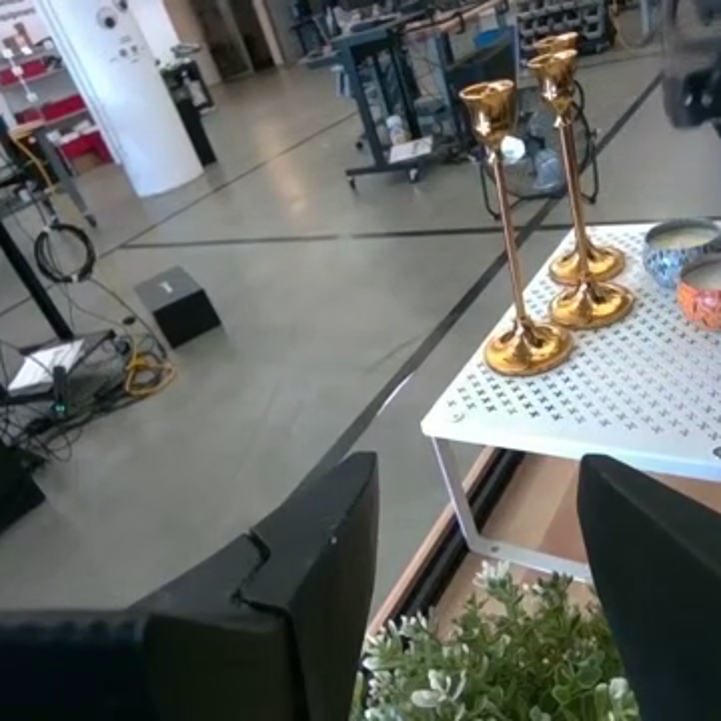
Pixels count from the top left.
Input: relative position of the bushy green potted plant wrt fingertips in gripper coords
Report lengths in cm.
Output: 3.1 cm to the right, 15.3 cm down and 11.4 cm forward
